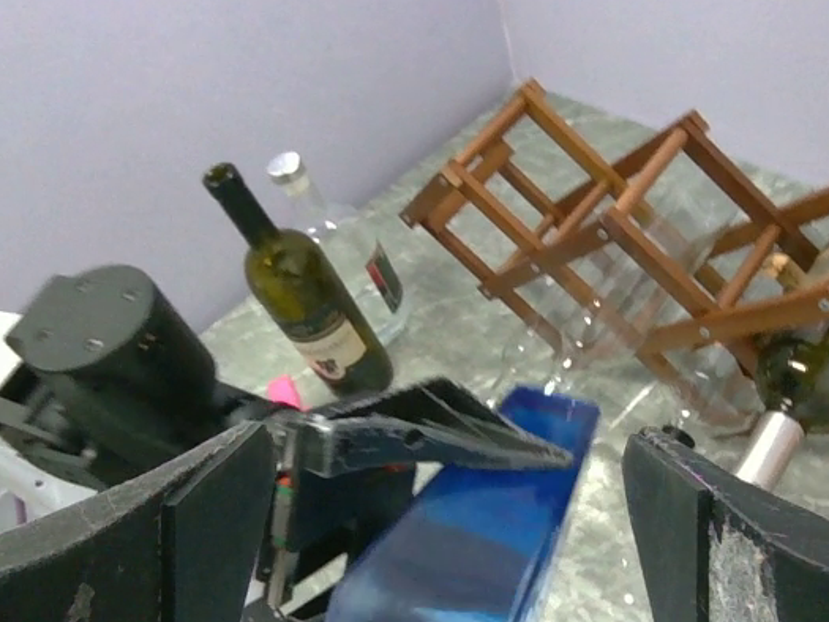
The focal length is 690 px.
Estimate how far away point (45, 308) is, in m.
0.291
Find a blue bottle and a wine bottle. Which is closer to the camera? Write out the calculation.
Blue bottle: pixel (438, 599), depth ≈ 24.2 cm
Wine bottle: pixel (820, 370), depth ≈ 43.5 cm
Comparison: 24.2 < 43.5
Answer: blue bottle
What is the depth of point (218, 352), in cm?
85.9
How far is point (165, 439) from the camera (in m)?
0.310
